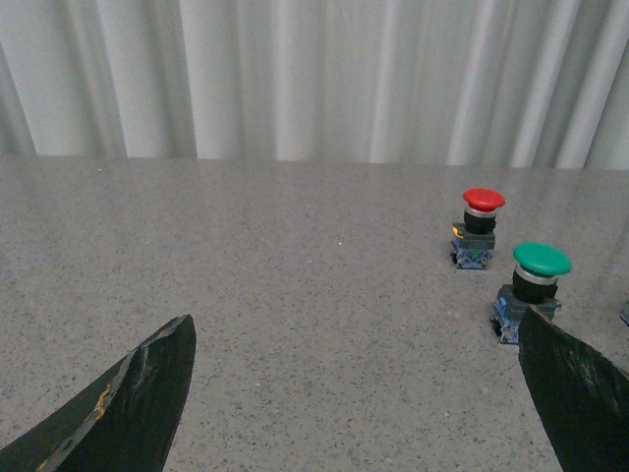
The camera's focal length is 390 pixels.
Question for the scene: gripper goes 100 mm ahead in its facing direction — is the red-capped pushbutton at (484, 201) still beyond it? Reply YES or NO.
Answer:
YES
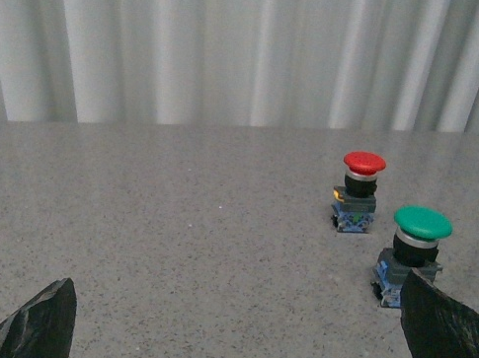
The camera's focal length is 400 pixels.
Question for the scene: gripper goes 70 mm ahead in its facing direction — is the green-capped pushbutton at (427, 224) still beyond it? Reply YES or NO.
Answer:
YES
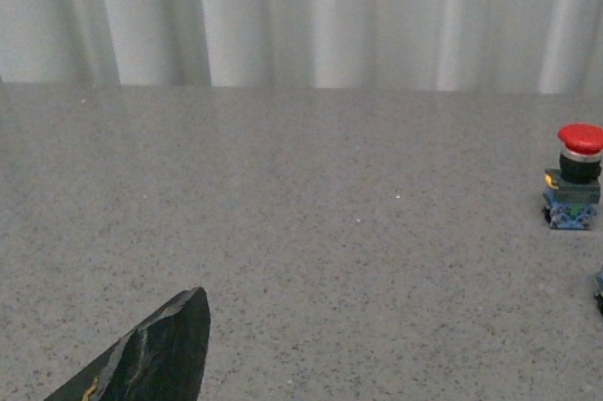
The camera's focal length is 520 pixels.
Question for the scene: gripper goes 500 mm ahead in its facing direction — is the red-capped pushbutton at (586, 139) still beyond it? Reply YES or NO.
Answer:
NO
